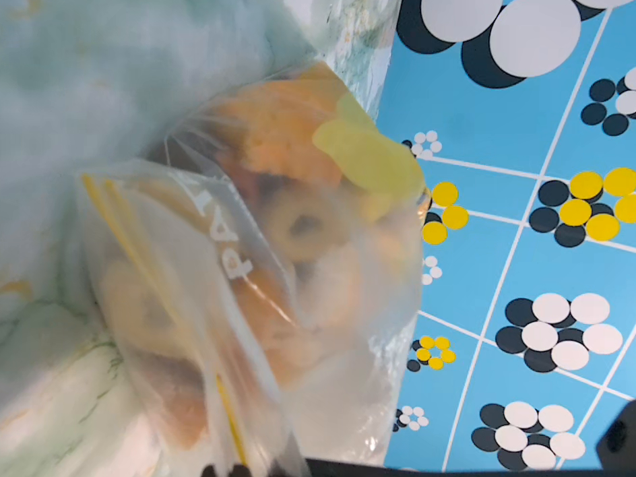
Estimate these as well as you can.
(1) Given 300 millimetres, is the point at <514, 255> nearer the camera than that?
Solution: no
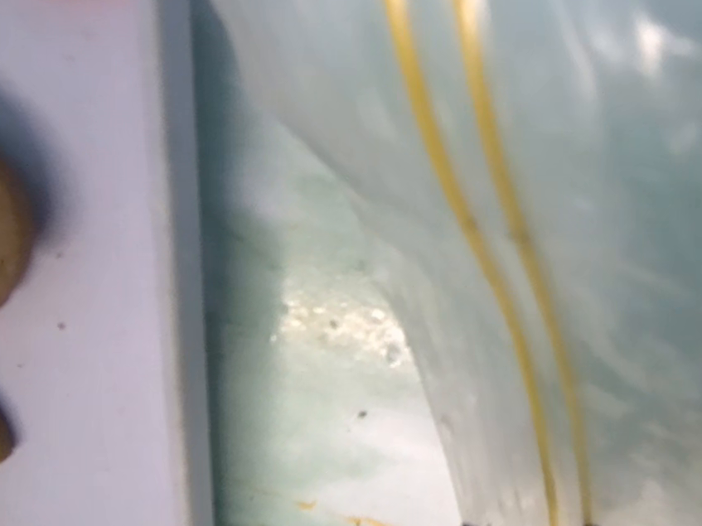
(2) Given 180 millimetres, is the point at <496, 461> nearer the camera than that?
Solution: yes
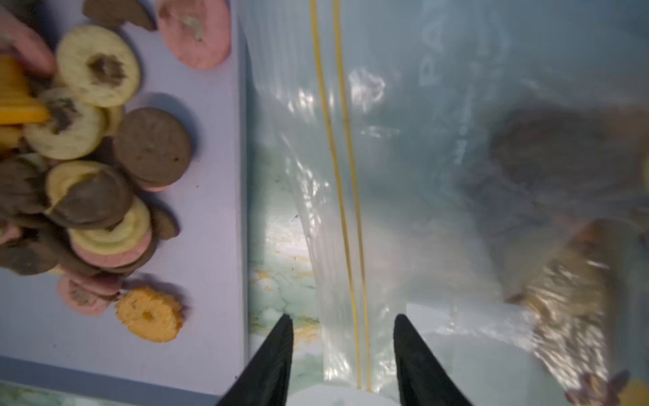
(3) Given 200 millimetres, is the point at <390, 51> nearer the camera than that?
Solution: yes
